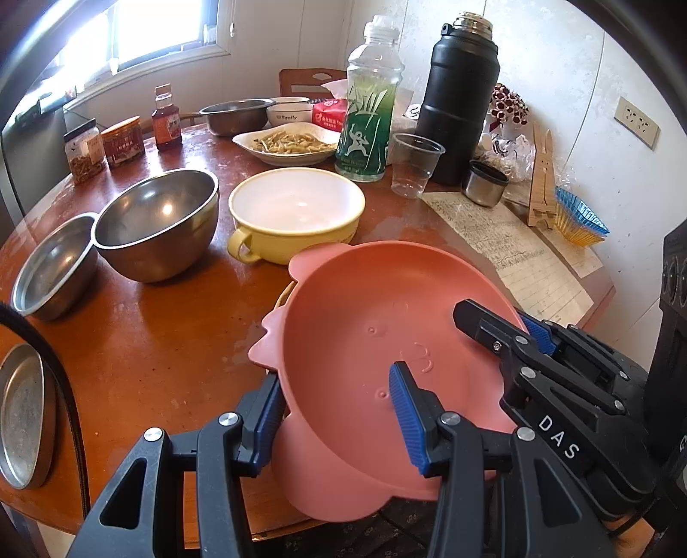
- depth reading for pixel 207,356 (meters): 0.15
- more remote of pixel 509,271 and pixel 526,476: pixel 509,271
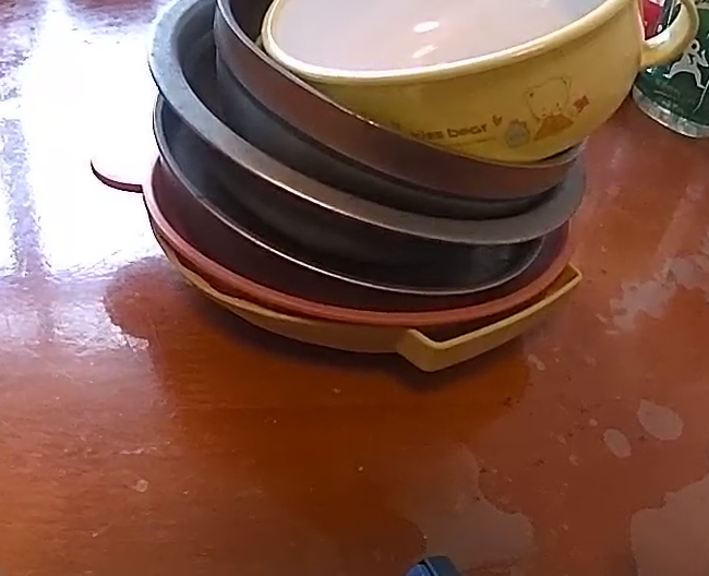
- depth reading for pixel 622,226 (meters): 0.31
- more remote of pixel 123,364 and pixel 664,150: pixel 664,150
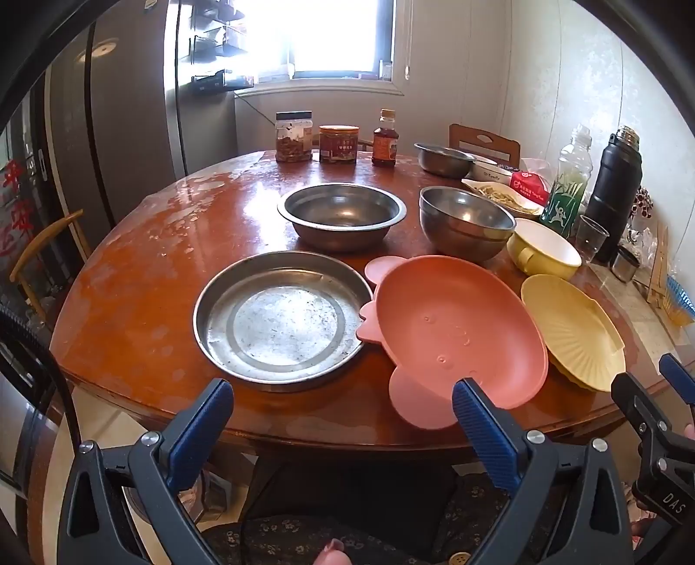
- depth reading for pixel 399,373 (meters): 0.15
- more remote of pixel 255,88 and pixel 488,274: pixel 255,88
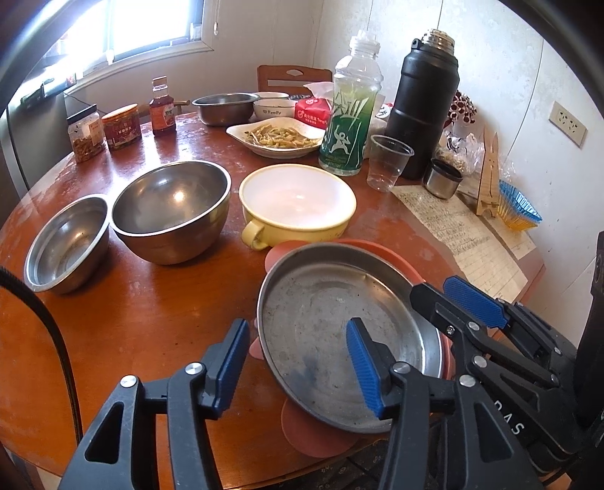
- depth reading for pixel 139,196 (meters): 0.19
- more remote of pixel 391,114 and pixel 236,68: pixel 236,68
